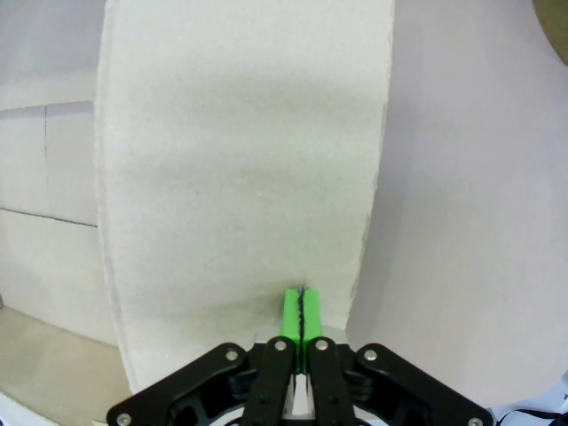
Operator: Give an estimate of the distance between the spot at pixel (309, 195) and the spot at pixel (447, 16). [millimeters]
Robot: roughly 175 mm
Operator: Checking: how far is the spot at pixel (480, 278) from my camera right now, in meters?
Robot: About 0.225 m from the camera.
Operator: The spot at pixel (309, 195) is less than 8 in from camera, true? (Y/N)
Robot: Y
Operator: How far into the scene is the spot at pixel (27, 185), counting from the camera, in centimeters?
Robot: It's about 21.2 cm away.
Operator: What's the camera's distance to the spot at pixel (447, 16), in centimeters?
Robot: The depth is 16.6 cm.
